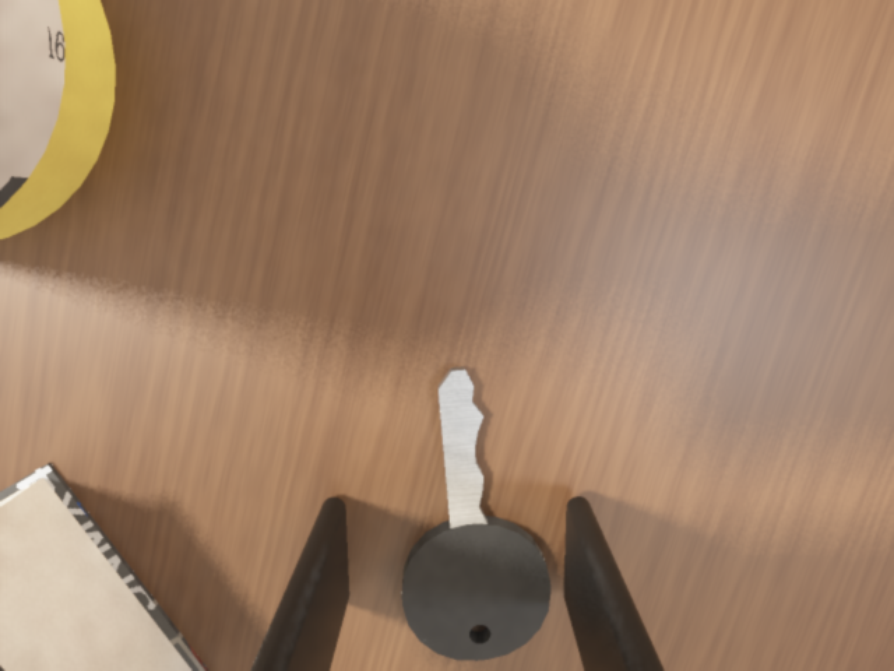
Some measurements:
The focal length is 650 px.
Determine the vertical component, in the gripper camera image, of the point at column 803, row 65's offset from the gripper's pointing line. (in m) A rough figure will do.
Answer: Viewed through the wrist-mounted camera, the point at column 803, row 65 is displaced vertically from the gripper's boresight by 0.08 m up.
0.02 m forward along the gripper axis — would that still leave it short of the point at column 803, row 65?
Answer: No
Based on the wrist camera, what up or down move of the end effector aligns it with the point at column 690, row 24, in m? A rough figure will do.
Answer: The up/down offset of the point at column 690, row 24 from the tool axis, in the gripper's frame, is 0.09 m up.
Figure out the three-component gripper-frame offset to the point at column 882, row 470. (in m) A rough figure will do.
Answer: My fingers reach the point at column 882, row 470 once I move 0.08 m right, 0.01 m up and 0.01 m forward.
